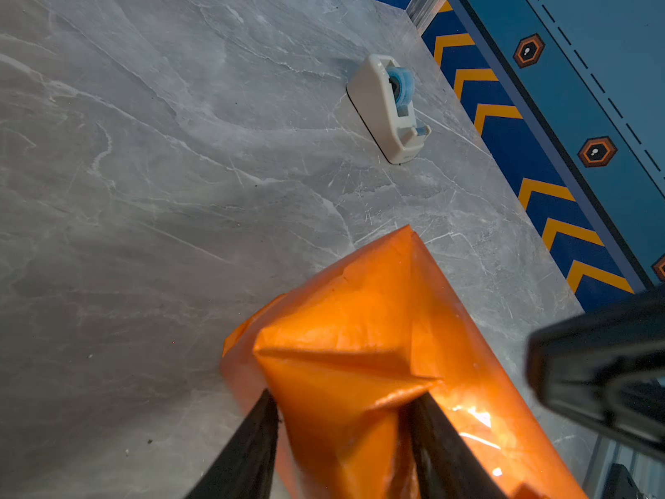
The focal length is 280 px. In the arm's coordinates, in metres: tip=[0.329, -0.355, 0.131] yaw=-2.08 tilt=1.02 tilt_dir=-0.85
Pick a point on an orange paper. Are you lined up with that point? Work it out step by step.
Orange paper: at (373, 337)
Going straight down, the gripper lands at: (342, 406)
Gap right in the picture ≈ 0.003 m
Gap up in the picture ≈ 0.019 m
Picture right, in the arm's axes = (cos(yaw), sin(yaw)) = (cos(-2.08), sin(-2.08)) = (-0.487, -0.873)
Picture up, in the arm's axes = (-sin(yaw), cos(yaw)) = (0.873, -0.487)
Move = gap right * picture right + gap up * picture up = 0.003 * (-0.487, -0.873) + 0.019 * (0.873, -0.487) = (0.015, -0.012) m
Target = tip + move = (0.329, -0.355) + (0.015, -0.012) = (0.344, -0.367) m
Length of the move = sqrt(0.015^2 + (-0.012)^2) = 0.019 m
Lined up (within 0.02 m)? 0.019 < 0.02, so yes
